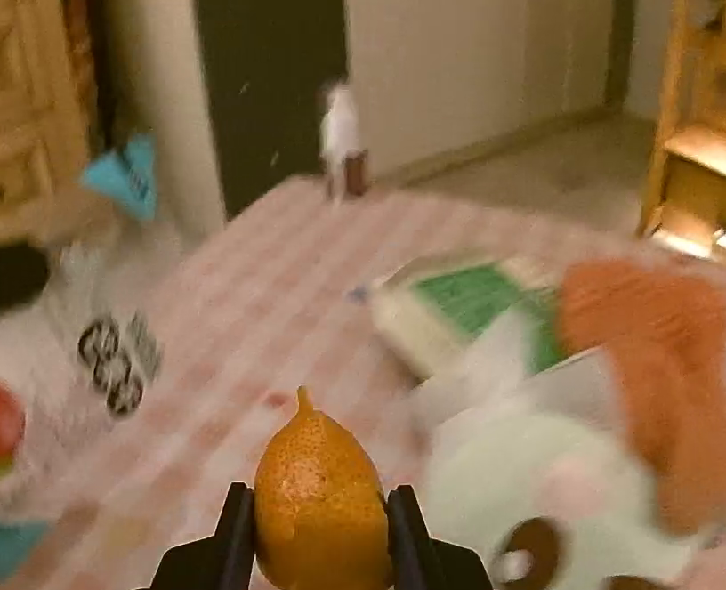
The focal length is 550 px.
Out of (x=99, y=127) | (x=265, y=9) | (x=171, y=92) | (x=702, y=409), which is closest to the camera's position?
(x=702, y=409)

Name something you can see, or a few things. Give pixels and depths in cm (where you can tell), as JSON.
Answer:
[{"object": "clear bag", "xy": [100, 333]}, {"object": "orange peel", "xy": [321, 520], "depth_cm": 10.2}]

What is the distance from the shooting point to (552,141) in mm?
1922

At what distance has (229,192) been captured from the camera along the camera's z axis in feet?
3.767

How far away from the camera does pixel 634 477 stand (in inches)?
6.02

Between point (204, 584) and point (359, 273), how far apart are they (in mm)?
272

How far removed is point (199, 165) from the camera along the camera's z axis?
115.0cm

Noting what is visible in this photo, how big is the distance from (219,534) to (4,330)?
95mm

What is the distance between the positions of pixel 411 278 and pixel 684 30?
3.843ft

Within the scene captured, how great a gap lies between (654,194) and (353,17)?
2.730 ft

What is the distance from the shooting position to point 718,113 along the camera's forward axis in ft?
4.097

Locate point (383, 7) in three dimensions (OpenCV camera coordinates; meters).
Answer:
(0.059, -0.702, 1.205)

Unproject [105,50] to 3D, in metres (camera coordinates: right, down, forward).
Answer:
(-0.632, -0.647, 1.191)

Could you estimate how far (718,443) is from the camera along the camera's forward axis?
15.5 cm

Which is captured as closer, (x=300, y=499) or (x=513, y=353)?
(x=300, y=499)

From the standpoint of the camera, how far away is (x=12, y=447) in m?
0.142

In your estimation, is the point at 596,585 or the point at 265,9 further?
the point at 265,9

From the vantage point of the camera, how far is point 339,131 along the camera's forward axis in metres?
0.403
